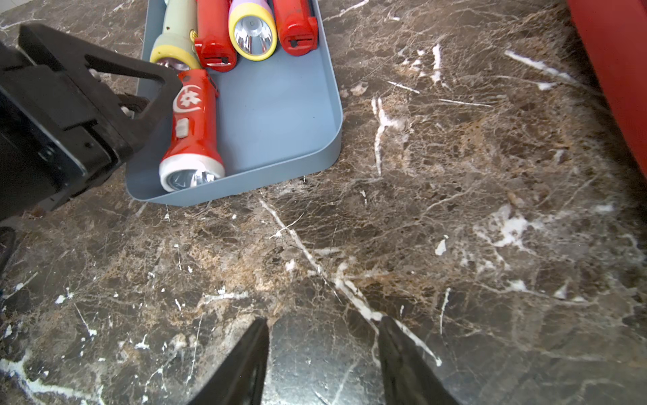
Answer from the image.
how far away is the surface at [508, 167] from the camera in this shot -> That's 167 mm.
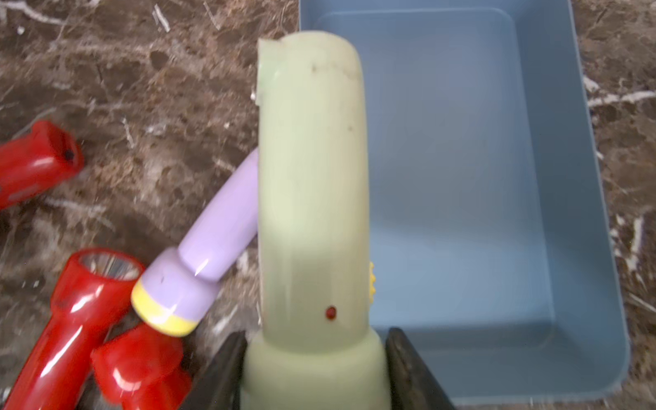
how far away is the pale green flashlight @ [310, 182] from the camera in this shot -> That's 81 mm.
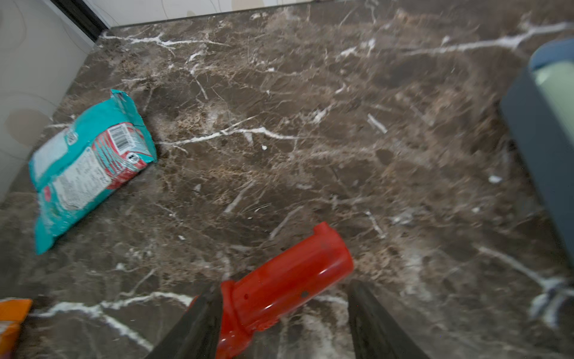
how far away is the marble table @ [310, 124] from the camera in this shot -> That's 220 mm.
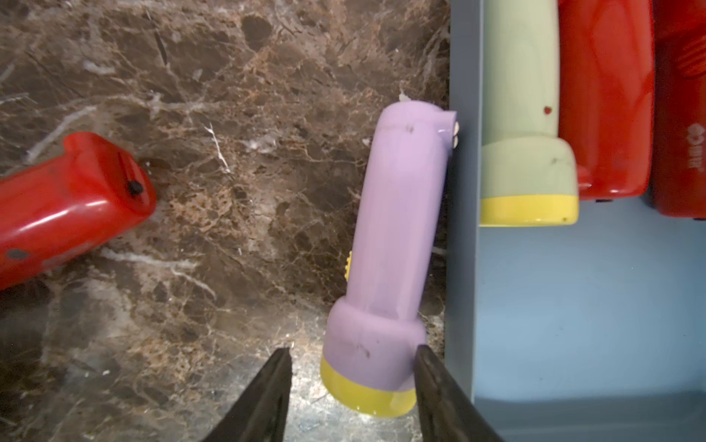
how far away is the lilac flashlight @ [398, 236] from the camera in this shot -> That's 103 mm.
